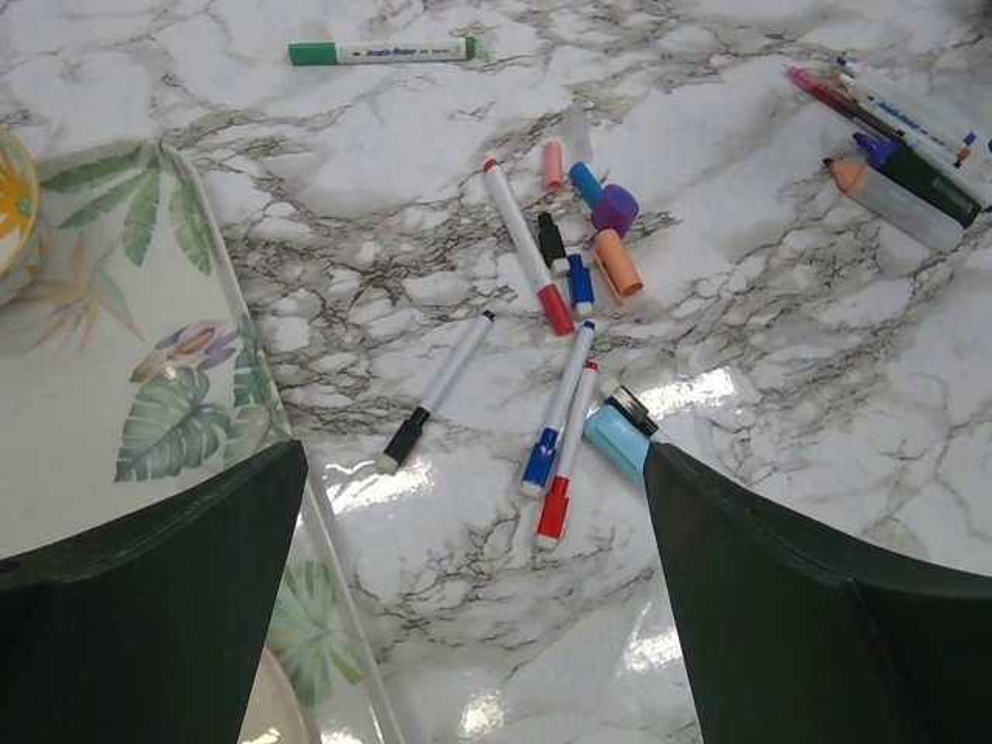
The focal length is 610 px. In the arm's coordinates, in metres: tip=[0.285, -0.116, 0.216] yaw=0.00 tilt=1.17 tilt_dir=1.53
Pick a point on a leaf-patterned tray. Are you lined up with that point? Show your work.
Leaf-patterned tray: at (109, 388)
Going straight down, the gripper lands at: (456, 514)
Error right in the image ≈ -0.193 m
Error up in the image ≈ 0.067 m
Image right, in the arm's axes = (cos(yaw), sin(yaw)) = (cos(0.00), sin(0.00)) = (1.000, 0.000)
Image up, in the arm's axes = (-sin(yaw), cos(yaw)) = (0.000, 1.000)
Move = error right × image right + error up × image up = -0.193 × (1.000, 0.000) + 0.067 × (0.000, 1.000) = (-0.193, 0.067) m
Goal = tip + move = (0.285, -0.116) + (-0.193, 0.067) = (0.092, -0.049) m
Length of the move = √((-0.193)² + 0.067²) = 0.204 m
Lined up (within 0.02 m)? 0.204 ≥ 0.02, so no
